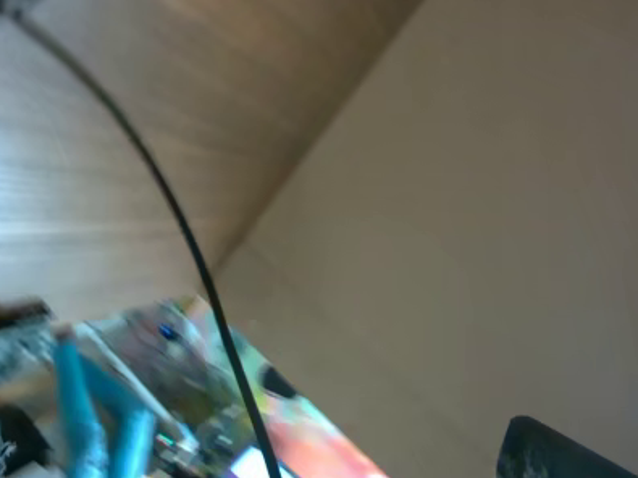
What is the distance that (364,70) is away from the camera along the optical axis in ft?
2.61

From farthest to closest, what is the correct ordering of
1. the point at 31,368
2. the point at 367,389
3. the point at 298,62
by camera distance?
the point at 367,389 → the point at 298,62 → the point at 31,368

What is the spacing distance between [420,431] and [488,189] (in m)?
0.37

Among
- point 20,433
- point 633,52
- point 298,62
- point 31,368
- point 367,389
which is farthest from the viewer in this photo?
point 367,389

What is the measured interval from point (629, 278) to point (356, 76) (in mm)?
454

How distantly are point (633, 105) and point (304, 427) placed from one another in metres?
1.90

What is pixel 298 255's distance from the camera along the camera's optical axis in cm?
86.5

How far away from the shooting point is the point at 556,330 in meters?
0.74

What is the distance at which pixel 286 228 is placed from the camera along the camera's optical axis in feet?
2.86

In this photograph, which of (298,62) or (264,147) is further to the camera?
(264,147)

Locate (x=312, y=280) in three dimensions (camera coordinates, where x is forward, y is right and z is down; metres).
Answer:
(0.856, -0.013, 0.067)

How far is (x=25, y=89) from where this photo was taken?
1.141 ft

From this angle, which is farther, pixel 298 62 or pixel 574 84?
pixel 574 84

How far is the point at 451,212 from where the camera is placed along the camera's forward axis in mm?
778

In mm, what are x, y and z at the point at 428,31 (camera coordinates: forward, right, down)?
(782, 156, -299)

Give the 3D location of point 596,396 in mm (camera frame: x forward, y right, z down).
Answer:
(720, 359, 206)

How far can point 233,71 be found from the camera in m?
0.54

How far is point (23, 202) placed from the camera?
0.42 m

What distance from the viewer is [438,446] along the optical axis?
0.79 meters

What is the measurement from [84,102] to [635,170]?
654 millimetres

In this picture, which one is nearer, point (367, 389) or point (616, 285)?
point (616, 285)

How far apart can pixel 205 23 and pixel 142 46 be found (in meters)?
0.07

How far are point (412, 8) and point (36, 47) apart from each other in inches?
22.93
